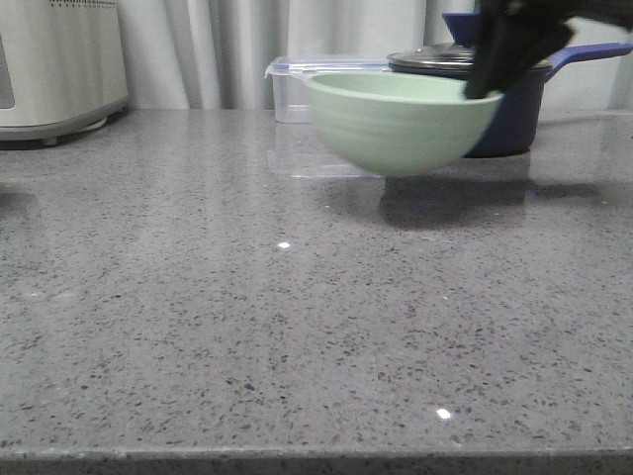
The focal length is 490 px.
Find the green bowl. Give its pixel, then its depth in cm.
(411, 125), 28.4 cm
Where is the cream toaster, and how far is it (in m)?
(63, 72), 0.519 m
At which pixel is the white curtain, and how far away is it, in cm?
(182, 54), 78.8 cm
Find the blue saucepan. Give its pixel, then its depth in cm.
(517, 127), 49.1 cm
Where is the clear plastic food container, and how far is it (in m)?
(287, 73), 0.616 m
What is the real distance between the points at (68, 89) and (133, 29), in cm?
21.6
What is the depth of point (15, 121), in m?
0.50
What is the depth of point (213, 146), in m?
0.78
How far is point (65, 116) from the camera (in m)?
0.53
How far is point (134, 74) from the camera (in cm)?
72.8
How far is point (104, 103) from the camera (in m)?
0.61
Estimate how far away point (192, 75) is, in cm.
80.0
